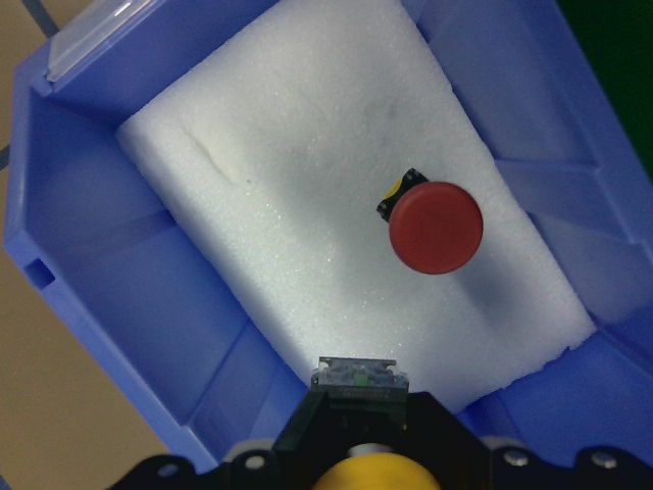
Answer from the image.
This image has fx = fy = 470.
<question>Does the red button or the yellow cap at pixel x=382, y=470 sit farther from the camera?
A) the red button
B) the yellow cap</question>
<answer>A) the red button</answer>
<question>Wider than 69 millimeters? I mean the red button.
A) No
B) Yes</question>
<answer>A) No</answer>
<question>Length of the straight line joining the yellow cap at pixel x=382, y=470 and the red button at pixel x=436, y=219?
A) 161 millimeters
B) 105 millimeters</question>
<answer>B) 105 millimeters</answer>
